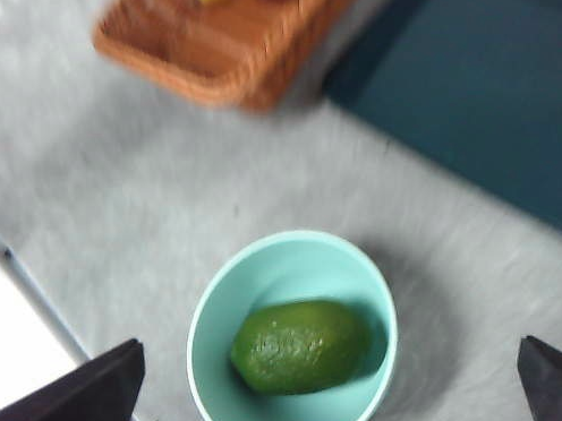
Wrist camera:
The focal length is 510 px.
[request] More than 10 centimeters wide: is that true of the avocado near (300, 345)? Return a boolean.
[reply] false
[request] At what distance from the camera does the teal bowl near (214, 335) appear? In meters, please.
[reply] The camera is 0.294 meters from the teal bowl near (214, 335).
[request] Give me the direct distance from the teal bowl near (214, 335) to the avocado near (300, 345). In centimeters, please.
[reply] The distance is about 5.8 centimeters.
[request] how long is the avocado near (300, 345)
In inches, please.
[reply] 3.3 inches end to end.
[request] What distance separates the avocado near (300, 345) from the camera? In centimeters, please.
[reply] Close to 26.8 centimeters.
